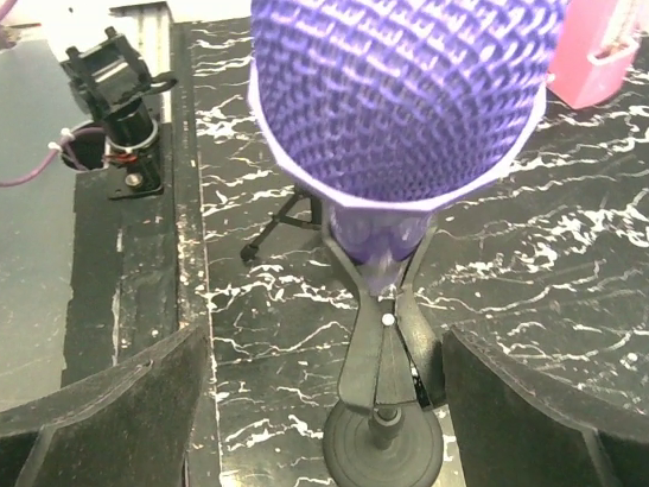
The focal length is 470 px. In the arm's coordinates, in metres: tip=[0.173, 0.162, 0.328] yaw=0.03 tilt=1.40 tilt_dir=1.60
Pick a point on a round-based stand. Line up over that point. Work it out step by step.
Round-based stand: pixel (382, 460)
Going straight down, the gripper lands at: (330, 476)
Gap right in the image ≈ 0.047 m
Gap up in the image ≈ 0.014 m
Image right, in the arm's axes = (cos(yaw), sin(yaw)) = (cos(0.03), sin(0.03)) = (1.000, 0.030)
Image up, in the arm's axes = (-sin(yaw), cos(yaw)) = (-0.030, 1.000)
Move = gap right · image right + gap up · image up = 0.047 · (1.000, 0.030) + 0.014 · (-0.030, 1.000) = (0.047, 0.015) m
Target = tip + move = (0.173, 0.162) + (0.047, 0.015) = (0.220, 0.177) m
Length of the move = √(0.047² + 0.015²) = 0.049 m
Lined up to begin with (within 0.02 m)? 0.049 ≥ 0.02, so no
